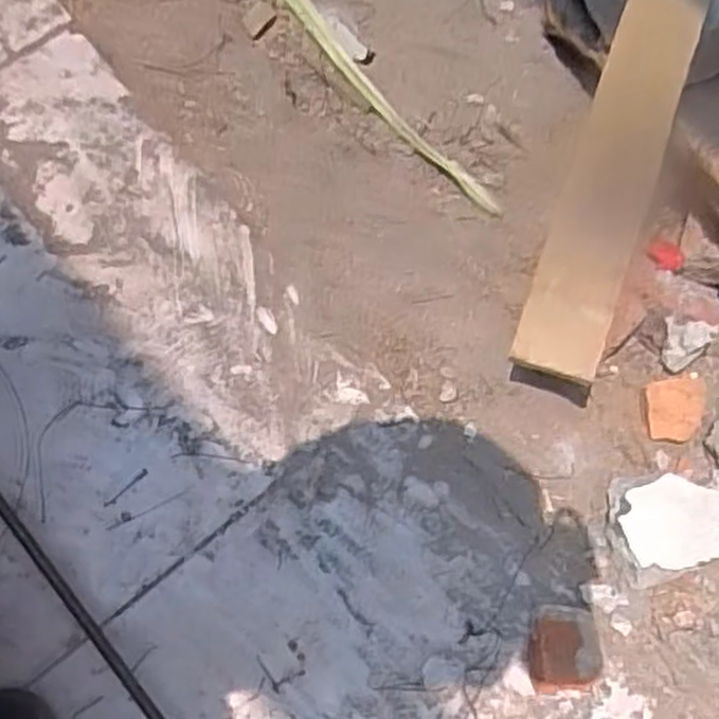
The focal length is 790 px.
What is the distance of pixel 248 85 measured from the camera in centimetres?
66.0

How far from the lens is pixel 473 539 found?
0.53m

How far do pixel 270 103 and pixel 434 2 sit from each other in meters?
0.21

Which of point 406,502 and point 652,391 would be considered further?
point 652,391

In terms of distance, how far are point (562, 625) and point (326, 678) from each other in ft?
0.51

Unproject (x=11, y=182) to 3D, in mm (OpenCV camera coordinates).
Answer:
(-263, -129, 600)

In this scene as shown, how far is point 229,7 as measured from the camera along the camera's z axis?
0.72 m

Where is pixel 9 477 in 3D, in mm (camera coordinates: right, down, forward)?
(-241, 82, 521)

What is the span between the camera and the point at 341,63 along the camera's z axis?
2.352ft

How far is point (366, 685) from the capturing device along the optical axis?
0.49 meters

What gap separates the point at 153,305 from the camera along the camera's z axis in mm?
575

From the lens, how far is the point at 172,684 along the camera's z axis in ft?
1.57

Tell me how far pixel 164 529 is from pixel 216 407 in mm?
94

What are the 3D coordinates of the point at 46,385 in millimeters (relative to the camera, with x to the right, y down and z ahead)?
(-222, 21, 546)

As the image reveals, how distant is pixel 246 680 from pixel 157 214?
13.60 inches

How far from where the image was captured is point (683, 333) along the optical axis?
0.61 meters

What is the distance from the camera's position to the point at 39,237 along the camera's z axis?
23.12 inches

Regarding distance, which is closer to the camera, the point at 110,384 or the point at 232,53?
the point at 110,384

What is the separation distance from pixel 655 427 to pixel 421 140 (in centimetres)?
30.6

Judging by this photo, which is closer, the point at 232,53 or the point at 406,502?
the point at 406,502

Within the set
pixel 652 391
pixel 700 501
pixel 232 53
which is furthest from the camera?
pixel 232 53

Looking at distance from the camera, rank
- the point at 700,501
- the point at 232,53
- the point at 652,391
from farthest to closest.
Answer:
the point at 232,53
the point at 652,391
the point at 700,501

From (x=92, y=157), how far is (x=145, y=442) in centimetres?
23.0
